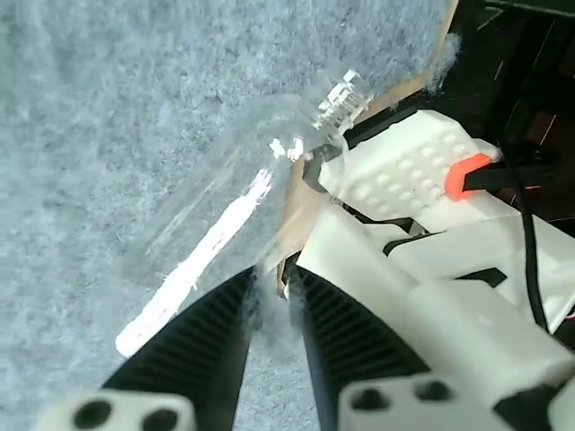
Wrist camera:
| point [344, 362] observed depth (centimetres) | 9.4 |
| camera-to-point [16, 324] distance (centimetres) | 14.9 |
| point [376, 110] distance from lens (centimetres) | 15.8 |
| point [299, 57]–point [344, 362] distance (centimetres) | 9.5 |
| direct distance point [374, 214]–point [376, 110] (centimetres) | 4.1 |
| closest to lens, point [335, 35] or point [374, 214] | point [335, 35] |
| point [28, 26] depth estimate (centimetres) | 10.1 |
